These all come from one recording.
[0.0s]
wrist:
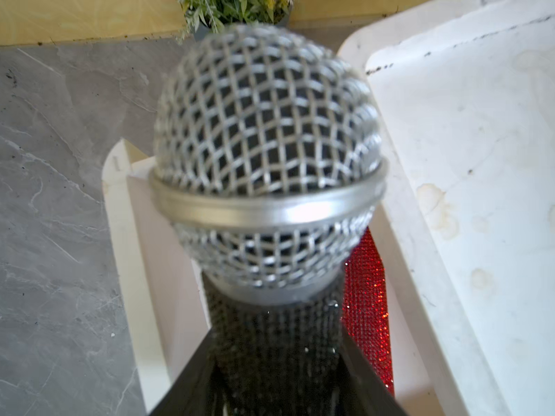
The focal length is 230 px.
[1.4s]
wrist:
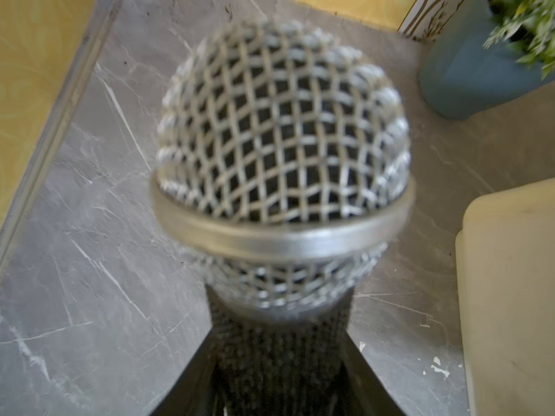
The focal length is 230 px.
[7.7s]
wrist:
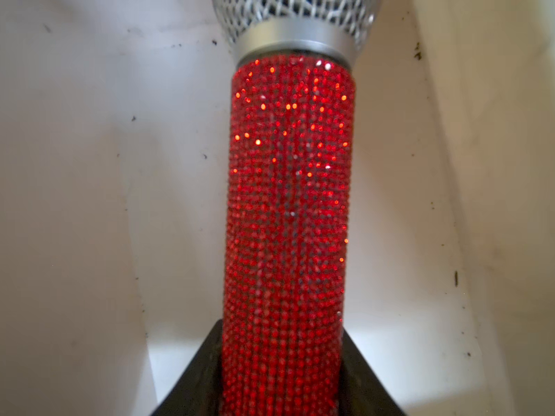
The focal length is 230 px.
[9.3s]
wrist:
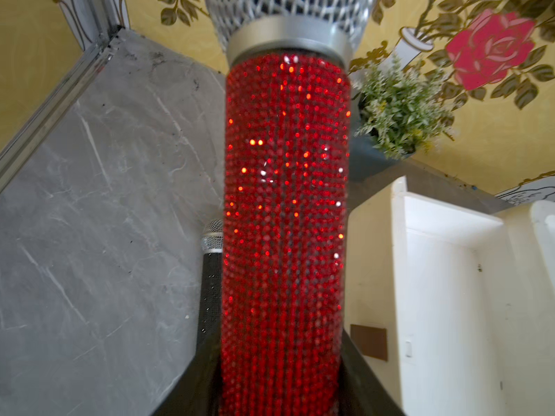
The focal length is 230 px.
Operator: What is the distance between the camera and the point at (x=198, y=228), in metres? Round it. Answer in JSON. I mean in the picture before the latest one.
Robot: {"value_m": 0.11}
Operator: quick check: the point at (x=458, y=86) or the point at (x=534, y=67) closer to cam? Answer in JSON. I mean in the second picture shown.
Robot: {"value": "point at (x=534, y=67)"}
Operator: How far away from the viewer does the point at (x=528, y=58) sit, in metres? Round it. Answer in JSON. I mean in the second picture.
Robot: {"value_m": 0.21}
